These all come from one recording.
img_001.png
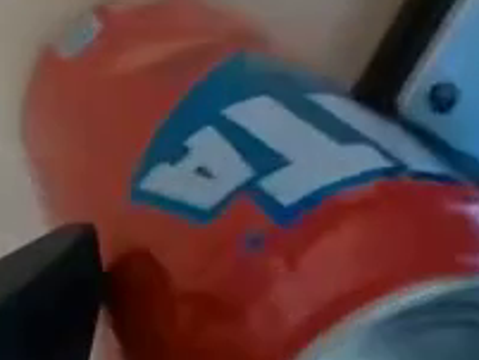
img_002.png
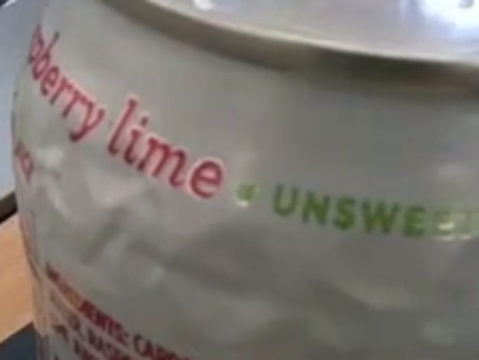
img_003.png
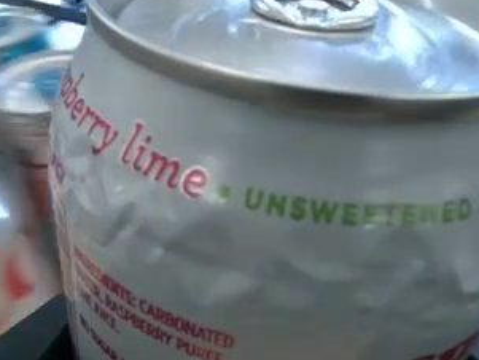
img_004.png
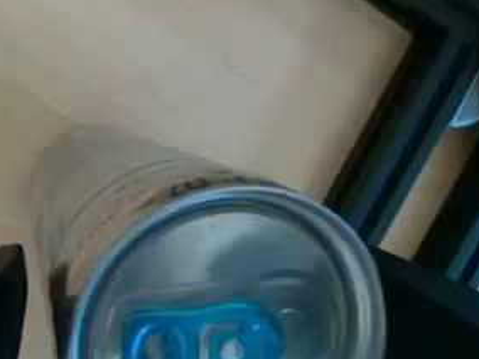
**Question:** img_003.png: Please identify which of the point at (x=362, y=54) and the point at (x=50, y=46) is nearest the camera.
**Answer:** The point at (x=362, y=54)

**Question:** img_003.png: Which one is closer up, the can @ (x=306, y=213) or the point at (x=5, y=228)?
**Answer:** The can @ (x=306, y=213)

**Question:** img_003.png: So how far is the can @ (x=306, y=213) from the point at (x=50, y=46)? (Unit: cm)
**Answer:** 23.0 cm

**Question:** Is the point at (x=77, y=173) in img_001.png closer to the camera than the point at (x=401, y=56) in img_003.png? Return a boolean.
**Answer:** False

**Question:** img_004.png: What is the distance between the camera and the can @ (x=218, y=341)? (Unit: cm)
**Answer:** 8.7 cm

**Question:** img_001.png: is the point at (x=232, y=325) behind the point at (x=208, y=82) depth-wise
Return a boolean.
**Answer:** False

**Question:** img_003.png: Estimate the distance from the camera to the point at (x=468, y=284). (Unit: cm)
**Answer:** 6.1 cm

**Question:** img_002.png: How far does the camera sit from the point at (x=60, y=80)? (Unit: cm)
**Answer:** 6.1 cm

